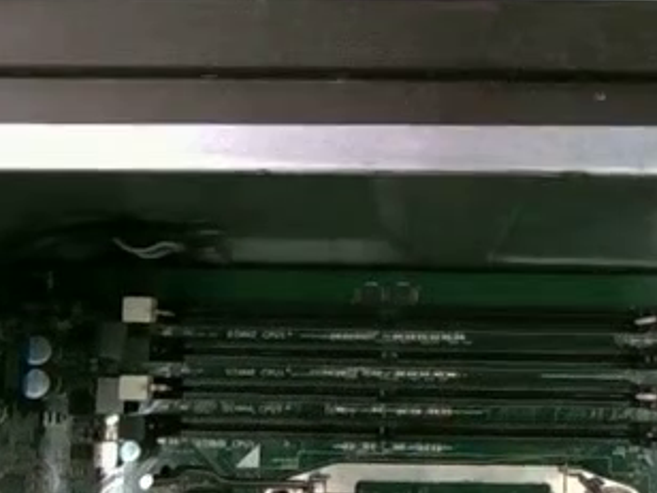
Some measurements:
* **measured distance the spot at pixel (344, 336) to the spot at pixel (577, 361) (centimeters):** 6.4
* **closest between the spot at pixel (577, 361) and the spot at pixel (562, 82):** spot at pixel (562, 82)
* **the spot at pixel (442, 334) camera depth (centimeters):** 23.0
